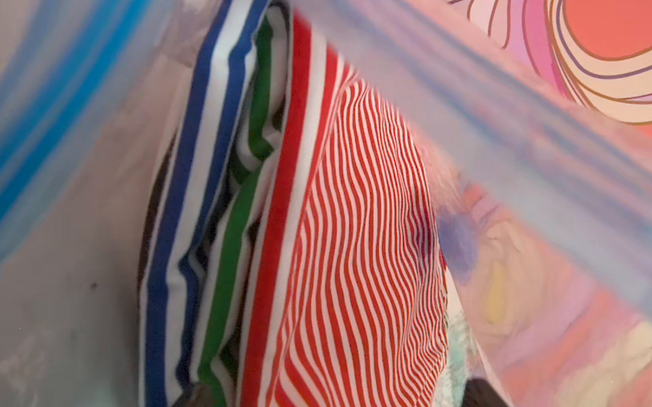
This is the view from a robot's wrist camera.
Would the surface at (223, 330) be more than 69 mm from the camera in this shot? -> yes
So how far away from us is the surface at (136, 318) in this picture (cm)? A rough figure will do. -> approximately 12 cm
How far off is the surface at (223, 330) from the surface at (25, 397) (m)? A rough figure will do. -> approximately 0.05 m
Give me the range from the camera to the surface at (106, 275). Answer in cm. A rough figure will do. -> approximately 11 cm
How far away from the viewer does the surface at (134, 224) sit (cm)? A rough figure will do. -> approximately 12 cm
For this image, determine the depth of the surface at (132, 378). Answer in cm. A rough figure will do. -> approximately 12 cm
